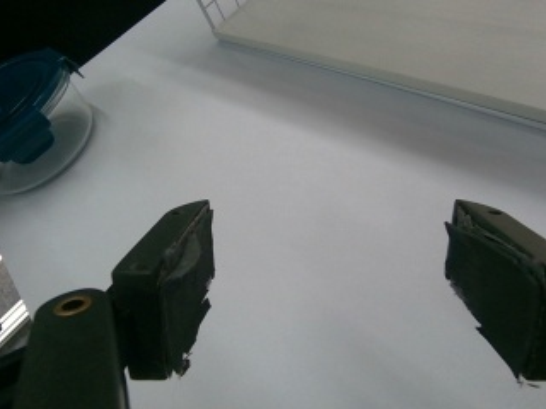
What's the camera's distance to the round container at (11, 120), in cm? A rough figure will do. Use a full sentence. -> The estimated depth of the round container at (11, 120) from the camera is 31cm.
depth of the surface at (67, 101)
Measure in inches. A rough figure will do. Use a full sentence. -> The range from the camera to the surface at (67, 101) is 17in.
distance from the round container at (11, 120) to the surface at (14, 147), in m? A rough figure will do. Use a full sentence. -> The real-world distance between the round container at (11, 120) and the surface at (14, 147) is approximately 0.02m.
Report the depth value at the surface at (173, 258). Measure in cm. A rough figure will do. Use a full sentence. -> From the lens, the surface at (173, 258) is about 8cm away.
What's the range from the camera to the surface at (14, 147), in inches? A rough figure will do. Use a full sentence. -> The depth of the surface at (14, 147) is 12in.
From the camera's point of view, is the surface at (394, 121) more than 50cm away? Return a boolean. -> False
